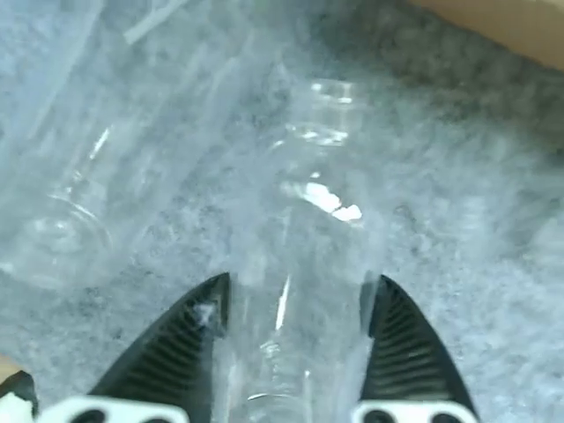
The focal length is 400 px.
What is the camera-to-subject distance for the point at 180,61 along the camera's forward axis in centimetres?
11.7

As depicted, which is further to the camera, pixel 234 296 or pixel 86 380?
pixel 86 380

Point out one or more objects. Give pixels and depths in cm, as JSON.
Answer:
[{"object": "open bottle", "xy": [317, 203], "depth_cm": 12.4}]

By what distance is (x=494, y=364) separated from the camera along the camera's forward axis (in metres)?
0.14

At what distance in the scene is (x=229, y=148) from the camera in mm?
123

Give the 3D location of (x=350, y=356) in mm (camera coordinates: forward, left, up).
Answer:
(133, -19, -48)

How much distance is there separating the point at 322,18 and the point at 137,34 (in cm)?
5.3

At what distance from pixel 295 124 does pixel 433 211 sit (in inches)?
1.99

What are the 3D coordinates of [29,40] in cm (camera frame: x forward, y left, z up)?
(11.8, 7.8, 5.1)

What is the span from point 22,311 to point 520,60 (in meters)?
0.18

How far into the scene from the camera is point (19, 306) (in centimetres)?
14.3

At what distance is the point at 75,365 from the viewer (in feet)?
0.49

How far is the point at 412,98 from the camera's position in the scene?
115 millimetres

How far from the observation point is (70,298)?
0.14 metres

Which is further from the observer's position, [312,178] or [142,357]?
[312,178]

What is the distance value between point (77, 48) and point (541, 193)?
14.5 cm

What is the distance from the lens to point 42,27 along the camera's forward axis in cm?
11.7
